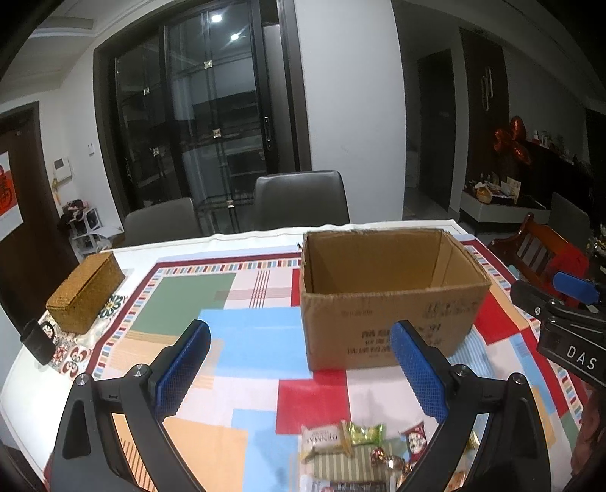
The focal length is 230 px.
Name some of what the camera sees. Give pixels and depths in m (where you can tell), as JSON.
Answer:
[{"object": "red-white packet", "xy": [415, 441], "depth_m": 0.182}, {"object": "green candy", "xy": [364, 433], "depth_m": 0.210}, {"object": "tabletop", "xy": [246, 240], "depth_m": 0.673}, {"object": "white wrapped bar", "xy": [322, 443], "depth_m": 0.195}, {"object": "patchwork cloth", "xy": [258, 341], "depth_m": 0.365}, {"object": "wicker box", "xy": [85, 297]}]

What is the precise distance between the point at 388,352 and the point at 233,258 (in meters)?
0.46

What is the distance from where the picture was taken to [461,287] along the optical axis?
208 mm

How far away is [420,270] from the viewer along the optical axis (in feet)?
1.20

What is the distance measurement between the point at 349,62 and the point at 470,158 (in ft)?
5.73

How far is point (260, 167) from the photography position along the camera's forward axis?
56.18 inches

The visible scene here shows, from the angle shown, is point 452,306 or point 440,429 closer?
point 440,429

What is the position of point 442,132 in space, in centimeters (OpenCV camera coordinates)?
(179.7, -158.9, 224.3)

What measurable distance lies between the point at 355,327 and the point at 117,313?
0.55 meters

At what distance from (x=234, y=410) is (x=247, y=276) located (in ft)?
1.03

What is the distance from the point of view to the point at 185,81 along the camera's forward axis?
3.496 ft

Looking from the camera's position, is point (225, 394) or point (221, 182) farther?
point (221, 182)

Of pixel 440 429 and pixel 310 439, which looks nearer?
pixel 440 429

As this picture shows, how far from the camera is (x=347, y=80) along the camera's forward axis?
1007 millimetres

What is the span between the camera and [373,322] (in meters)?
0.24

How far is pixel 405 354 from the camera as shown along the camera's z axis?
91mm

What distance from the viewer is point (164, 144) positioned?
1319 millimetres

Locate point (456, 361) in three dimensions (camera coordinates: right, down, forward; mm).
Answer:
(243, 162, 275)
